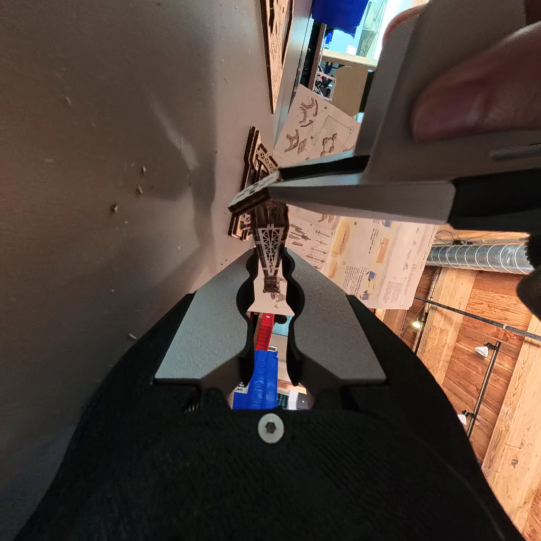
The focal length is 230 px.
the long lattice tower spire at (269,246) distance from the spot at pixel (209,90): 3 inches
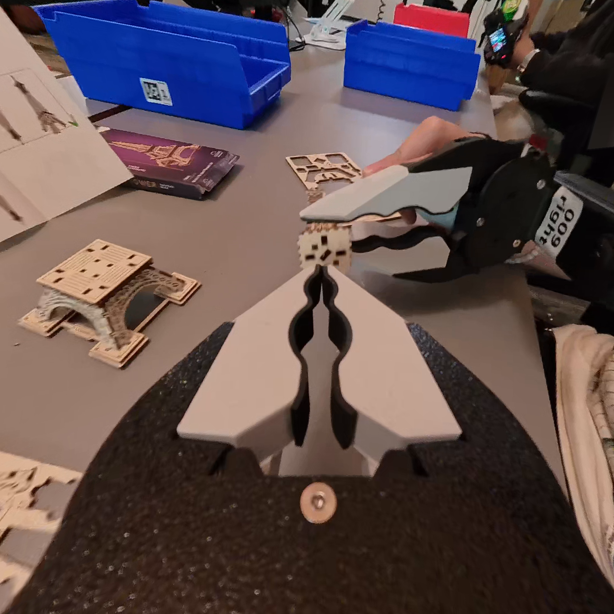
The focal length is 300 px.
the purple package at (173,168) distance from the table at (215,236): 4 inches
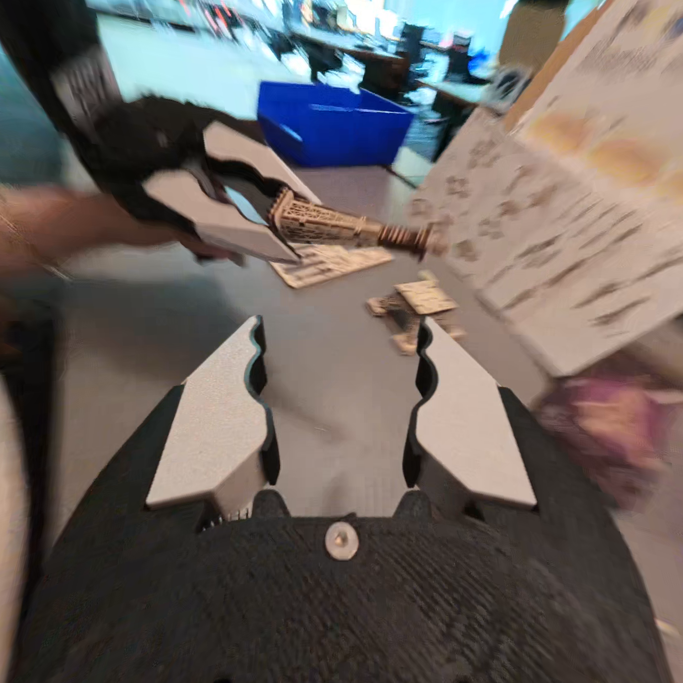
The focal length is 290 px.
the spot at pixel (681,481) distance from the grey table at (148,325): 20 inches
